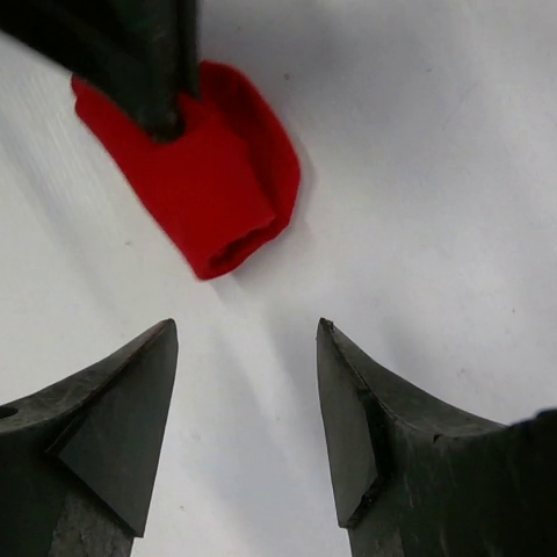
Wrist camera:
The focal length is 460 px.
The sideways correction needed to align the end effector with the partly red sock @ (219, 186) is 0.01 m to the left.
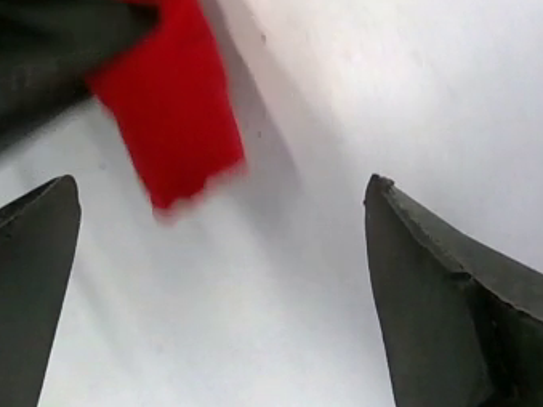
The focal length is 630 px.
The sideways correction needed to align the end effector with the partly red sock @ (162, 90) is 0.02 m to the left.
